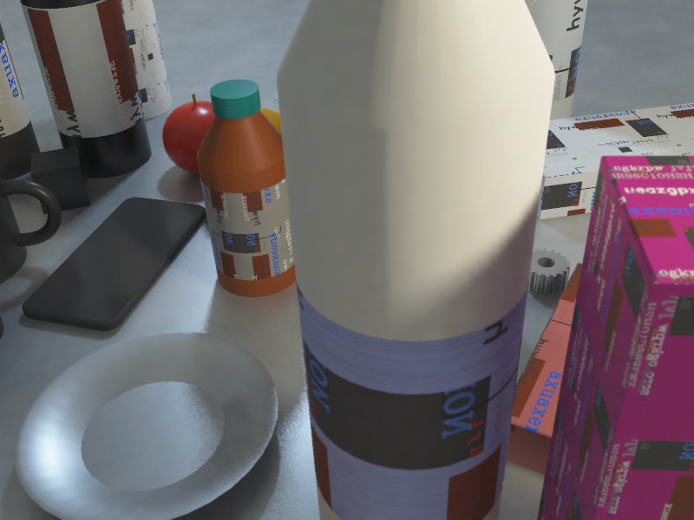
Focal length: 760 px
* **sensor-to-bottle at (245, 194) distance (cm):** 47.6
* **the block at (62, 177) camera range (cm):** 61.2
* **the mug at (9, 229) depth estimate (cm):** 54.8
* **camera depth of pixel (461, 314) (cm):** 24.8
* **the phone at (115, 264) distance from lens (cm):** 54.8
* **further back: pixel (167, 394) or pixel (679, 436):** pixel (167, 394)
